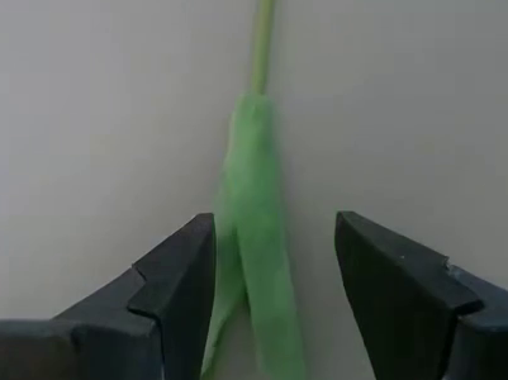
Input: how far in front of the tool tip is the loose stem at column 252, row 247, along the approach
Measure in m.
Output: 0.005 metres.
